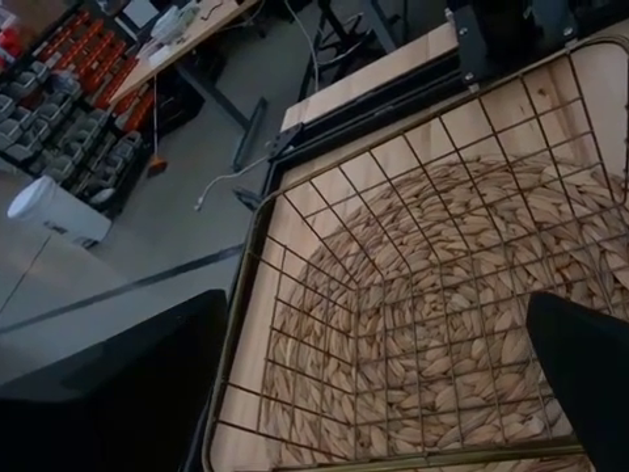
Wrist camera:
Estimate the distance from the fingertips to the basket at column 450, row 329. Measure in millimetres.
Approx. 249 millimetres.
